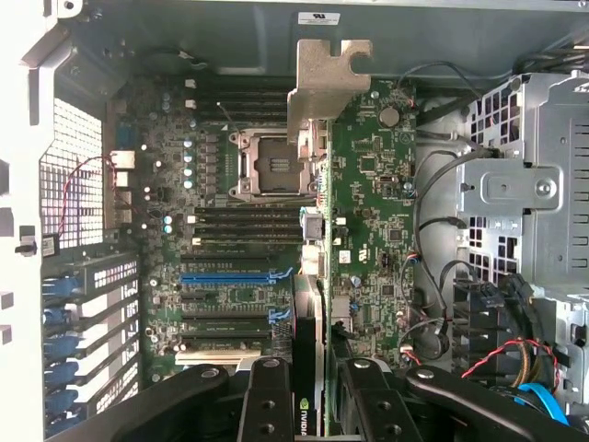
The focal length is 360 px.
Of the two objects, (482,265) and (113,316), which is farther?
(482,265)

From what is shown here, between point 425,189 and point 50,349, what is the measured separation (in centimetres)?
33.2

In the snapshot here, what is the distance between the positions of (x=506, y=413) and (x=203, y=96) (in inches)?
14.17

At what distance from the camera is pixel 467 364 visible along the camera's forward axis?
1.038 ft

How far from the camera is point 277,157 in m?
0.371

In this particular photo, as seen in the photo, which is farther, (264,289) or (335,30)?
(264,289)

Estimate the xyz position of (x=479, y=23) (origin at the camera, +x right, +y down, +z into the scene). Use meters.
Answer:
(0.132, -0.144, 0.256)

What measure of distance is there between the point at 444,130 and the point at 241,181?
0.228 m

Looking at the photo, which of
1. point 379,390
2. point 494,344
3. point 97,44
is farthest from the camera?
point 494,344

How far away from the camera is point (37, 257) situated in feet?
0.728

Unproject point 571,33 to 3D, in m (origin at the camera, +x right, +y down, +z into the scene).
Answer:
(0.212, -0.146, 0.274)

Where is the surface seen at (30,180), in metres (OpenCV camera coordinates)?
(-0.161, -0.027, 0.220)

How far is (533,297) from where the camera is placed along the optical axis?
0.295 m

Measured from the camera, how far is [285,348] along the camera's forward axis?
12.7 centimetres

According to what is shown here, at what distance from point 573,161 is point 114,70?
0.393m

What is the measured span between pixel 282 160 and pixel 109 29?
7.17 inches

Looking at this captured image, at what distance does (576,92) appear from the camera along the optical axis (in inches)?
11.08

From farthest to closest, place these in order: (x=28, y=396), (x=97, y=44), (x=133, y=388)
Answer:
(x=133, y=388) > (x=97, y=44) > (x=28, y=396)

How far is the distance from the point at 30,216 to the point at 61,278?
5.4 cm

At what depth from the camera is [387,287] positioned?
38.1 cm

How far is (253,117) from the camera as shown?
1.215ft

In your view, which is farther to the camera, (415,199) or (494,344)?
(415,199)

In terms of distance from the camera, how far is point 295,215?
0.372 m
